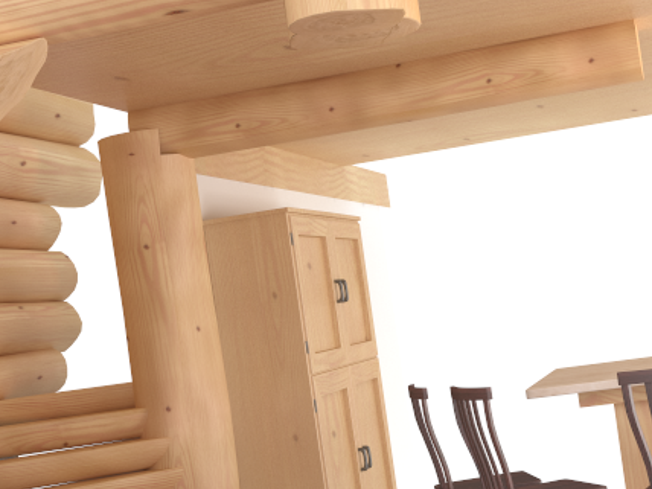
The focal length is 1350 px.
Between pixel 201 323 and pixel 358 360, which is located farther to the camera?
pixel 358 360

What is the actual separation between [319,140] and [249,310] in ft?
7.37

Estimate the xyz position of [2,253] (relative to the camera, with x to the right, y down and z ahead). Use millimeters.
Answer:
(-2064, 63, 8760)

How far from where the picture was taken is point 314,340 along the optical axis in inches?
351

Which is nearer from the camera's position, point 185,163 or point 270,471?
point 185,163

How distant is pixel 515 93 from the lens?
7.52m

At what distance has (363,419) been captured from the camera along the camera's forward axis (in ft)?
32.1

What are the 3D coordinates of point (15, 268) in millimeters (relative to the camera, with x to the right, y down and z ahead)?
(-1991, 161, 8816)

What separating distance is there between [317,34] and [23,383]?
4.91 meters

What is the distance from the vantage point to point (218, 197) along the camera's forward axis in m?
9.22

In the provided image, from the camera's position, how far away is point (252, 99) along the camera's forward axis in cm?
786

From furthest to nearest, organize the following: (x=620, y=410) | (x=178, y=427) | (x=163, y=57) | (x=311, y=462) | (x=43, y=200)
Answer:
(x=43, y=200) → (x=311, y=462) → (x=178, y=427) → (x=163, y=57) → (x=620, y=410)

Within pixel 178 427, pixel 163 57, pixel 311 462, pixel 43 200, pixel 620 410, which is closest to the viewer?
pixel 620 410

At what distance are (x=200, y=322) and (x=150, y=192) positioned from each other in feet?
2.68

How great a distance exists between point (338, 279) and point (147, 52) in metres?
3.28

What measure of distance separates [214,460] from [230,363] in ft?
3.05

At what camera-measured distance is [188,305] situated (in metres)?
7.99

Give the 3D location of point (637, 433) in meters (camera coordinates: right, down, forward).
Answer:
(1.16, 0.70, 4.95)

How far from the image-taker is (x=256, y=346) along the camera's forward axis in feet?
28.5

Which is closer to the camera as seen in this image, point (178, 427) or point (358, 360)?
point (178, 427)

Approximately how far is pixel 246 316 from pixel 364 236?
4.37 m

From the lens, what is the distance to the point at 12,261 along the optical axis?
8.81 meters

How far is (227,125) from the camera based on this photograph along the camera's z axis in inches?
311
